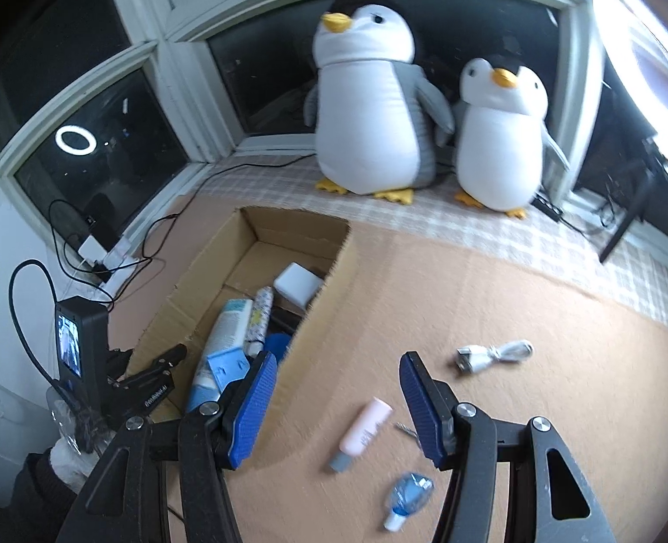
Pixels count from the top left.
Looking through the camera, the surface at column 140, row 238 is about 46.1 centimetres away.
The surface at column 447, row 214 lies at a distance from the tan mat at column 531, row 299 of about 15.7 centimetres.
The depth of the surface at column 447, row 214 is 33.3 centimetres.
